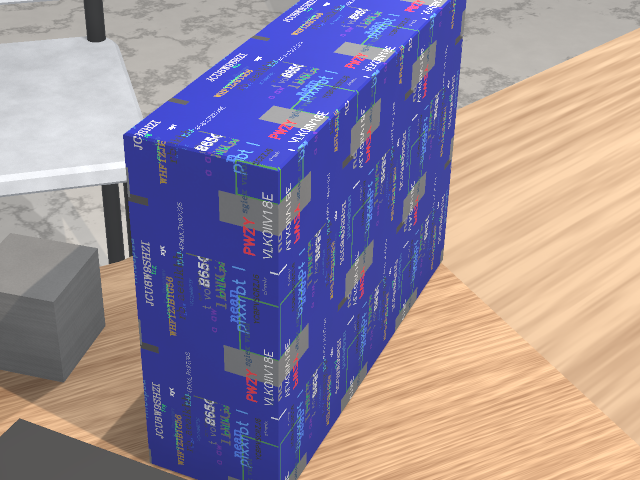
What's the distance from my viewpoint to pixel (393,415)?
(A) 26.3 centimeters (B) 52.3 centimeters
B
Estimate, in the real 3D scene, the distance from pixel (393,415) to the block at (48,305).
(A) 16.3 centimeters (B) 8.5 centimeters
A
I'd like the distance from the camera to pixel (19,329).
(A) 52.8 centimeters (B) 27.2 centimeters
A
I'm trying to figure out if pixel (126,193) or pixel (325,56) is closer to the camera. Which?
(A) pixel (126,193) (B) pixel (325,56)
B
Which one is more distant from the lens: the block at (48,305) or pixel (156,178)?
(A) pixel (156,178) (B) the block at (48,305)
B
